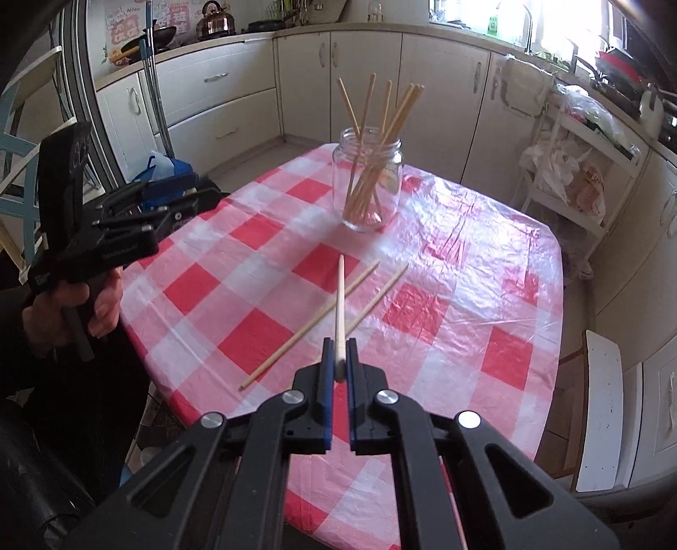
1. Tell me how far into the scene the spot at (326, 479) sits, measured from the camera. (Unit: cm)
roughly 15.3 cm
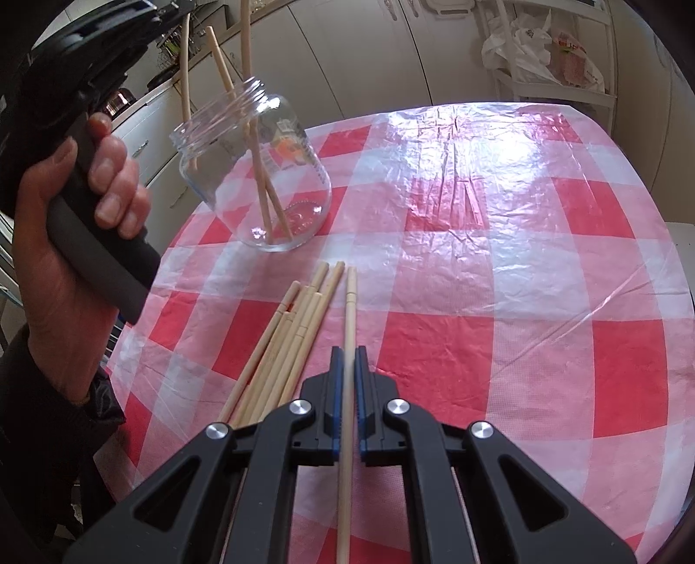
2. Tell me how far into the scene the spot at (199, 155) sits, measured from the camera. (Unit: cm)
roughly 12.1 cm
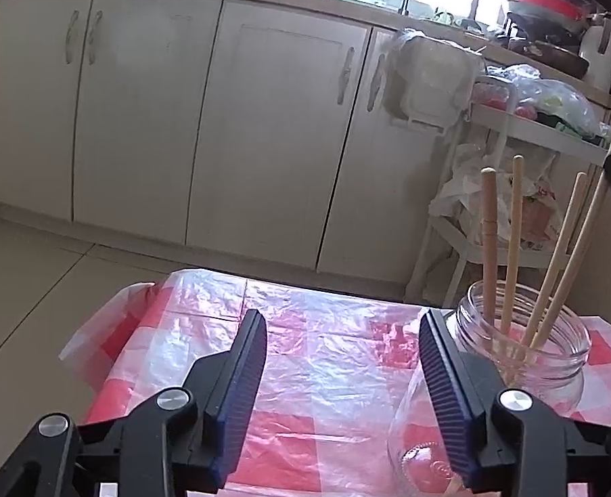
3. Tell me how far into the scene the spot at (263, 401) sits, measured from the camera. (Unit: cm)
roughly 24.9 cm
